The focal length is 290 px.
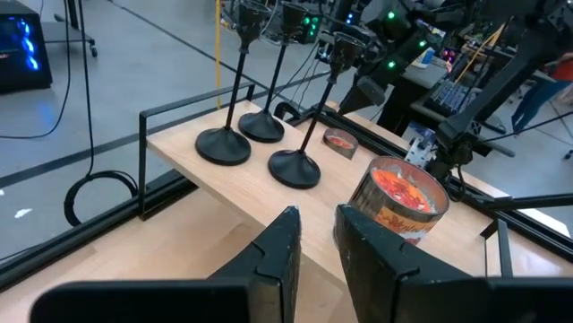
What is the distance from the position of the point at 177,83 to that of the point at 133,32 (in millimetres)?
1198

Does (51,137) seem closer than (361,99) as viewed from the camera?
No

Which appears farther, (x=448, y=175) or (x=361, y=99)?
(x=448, y=175)

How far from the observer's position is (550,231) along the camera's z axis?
26.79 inches

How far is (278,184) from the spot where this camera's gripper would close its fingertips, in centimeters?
23.2

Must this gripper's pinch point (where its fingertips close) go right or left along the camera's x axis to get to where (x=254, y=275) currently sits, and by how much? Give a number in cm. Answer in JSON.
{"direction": "left", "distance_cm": 1.7}

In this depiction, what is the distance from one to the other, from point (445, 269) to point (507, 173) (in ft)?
11.34

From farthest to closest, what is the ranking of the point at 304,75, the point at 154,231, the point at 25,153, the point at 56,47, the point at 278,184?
1. the point at 304,75
2. the point at 56,47
3. the point at 25,153
4. the point at 154,231
5. the point at 278,184

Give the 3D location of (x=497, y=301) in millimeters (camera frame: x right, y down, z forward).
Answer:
(26, 17, 35)

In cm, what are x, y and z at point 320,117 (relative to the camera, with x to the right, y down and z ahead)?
(9.2, -13.5, 83.1)

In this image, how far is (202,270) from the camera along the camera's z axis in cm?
38.7

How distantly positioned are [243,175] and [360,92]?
321mm

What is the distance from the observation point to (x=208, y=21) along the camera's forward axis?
13.427ft

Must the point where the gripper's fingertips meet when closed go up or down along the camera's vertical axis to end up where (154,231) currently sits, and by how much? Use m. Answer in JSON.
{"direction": "down", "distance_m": 0.076}

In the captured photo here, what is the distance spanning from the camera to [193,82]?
8.734 ft

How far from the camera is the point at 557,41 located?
1.727ft

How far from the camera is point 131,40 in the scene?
2974 millimetres

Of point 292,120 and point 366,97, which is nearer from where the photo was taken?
point 366,97

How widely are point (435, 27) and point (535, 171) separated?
3.48 meters

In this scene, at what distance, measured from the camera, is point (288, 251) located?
0.07m

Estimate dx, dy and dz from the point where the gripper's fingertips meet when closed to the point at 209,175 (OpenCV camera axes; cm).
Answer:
(-9.7, -0.7, 21.0)

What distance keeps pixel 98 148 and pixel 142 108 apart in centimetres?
53.8

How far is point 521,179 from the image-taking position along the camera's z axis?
109.44 inches

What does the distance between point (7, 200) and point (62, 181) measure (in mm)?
213

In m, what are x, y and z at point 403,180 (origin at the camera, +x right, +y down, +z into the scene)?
(0.109, 0.016, 0.276)

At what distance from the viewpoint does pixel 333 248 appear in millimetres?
287

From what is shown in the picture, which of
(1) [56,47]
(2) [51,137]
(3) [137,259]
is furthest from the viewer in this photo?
(1) [56,47]
